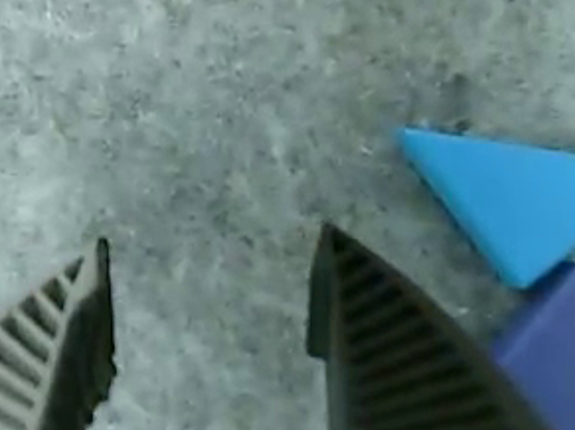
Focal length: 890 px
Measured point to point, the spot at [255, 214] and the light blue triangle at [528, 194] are 1.8 inches apart.
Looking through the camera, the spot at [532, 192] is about 6.2 inches away.
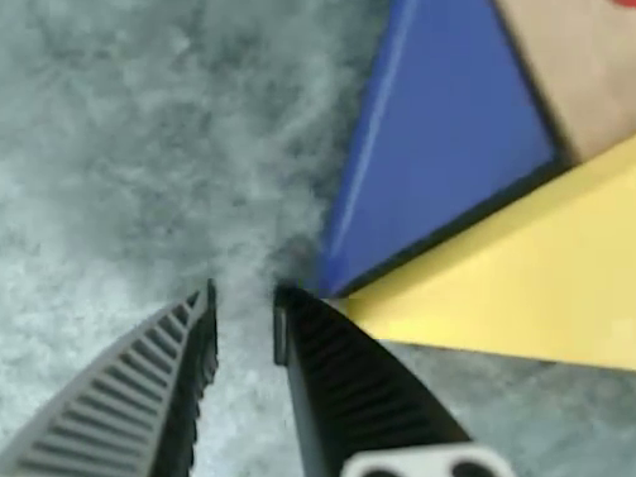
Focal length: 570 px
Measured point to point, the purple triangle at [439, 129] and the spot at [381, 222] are 0.8 inches apart.
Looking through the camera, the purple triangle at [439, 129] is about 4.0 inches away.
